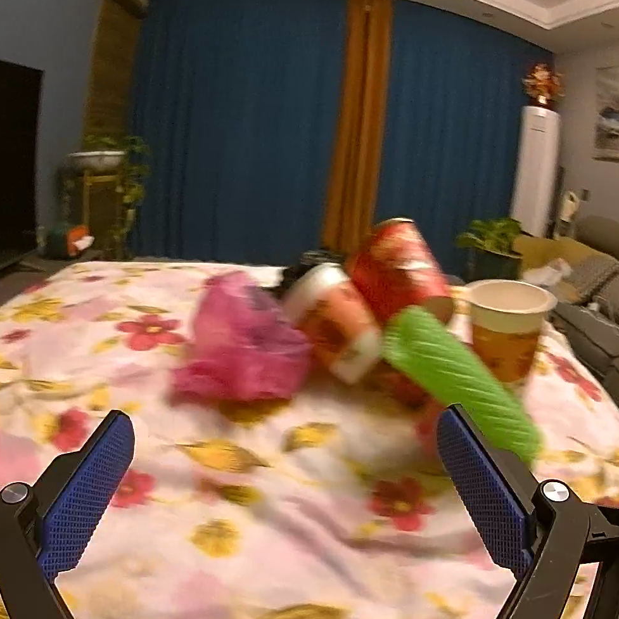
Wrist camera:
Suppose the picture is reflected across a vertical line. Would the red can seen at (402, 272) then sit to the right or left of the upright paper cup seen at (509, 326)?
Right.
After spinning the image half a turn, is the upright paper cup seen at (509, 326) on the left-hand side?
Yes.
